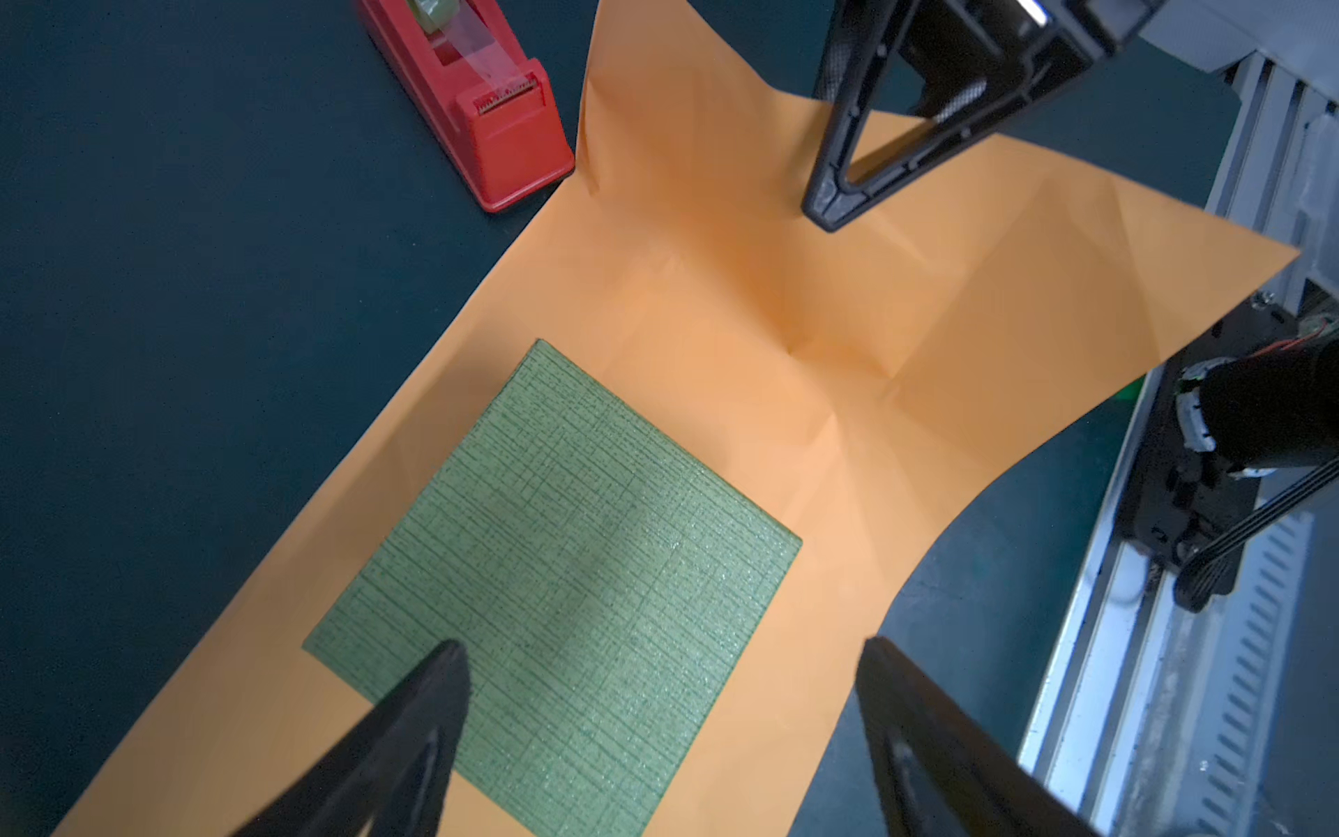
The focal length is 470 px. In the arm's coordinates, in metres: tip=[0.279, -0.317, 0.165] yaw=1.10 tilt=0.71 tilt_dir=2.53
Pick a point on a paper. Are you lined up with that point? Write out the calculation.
Paper: pixel (574, 550)
Where the gripper would land if lowered straight down: (639, 610)
Offset right in the image: about -0.025 m
Offset up in the image: about 0.020 m
Image right, in the arm's axes = (cos(yaw), sin(yaw)) = (cos(1.10), sin(1.10)) = (0.454, 0.891)
Image up, in the arm's axes = (-sin(yaw), cos(yaw)) = (-0.891, 0.454)
Move = offset right * image right + offset up * image up = -0.025 * (0.454, 0.891) + 0.020 * (-0.891, 0.454) = (-0.029, -0.013) m
Goal = tip + move = (0.279, -0.317) + (-0.029, -0.013) = (0.250, -0.330) m
Length of the move = sqrt((-0.029)^2 + (-0.013)^2) = 0.032 m
Lined up (within 0.02 m)? 0.032 >= 0.02, so no
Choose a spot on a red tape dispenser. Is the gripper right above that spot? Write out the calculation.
Red tape dispenser: pixel (481, 91)
Where the gripper would land if lowered straight down: (639, 610)
Offset right in the image: about -0.076 m
Offset up in the image: about 0.215 m
Image right, in the arm's axes = (cos(yaw), sin(yaw)) = (cos(1.10), sin(1.10)) = (0.454, 0.891)
Image up, in the arm's axes = (-sin(yaw), cos(yaw)) = (-0.891, 0.454)
Move = offset right * image right + offset up * image up = -0.076 * (0.454, 0.891) + 0.215 * (-0.891, 0.454) = (-0.226, 0.030) m
Goal = tip + move = (0.279, -0.317) + (-0.226, 0.030) = (0.053, -0.287) m
Length of the move = sqrt((-0.226)^2 + 0.030^2) = 0.228 m
Lined up (within 0.02 m)? 0.228 >= 0.02, so no
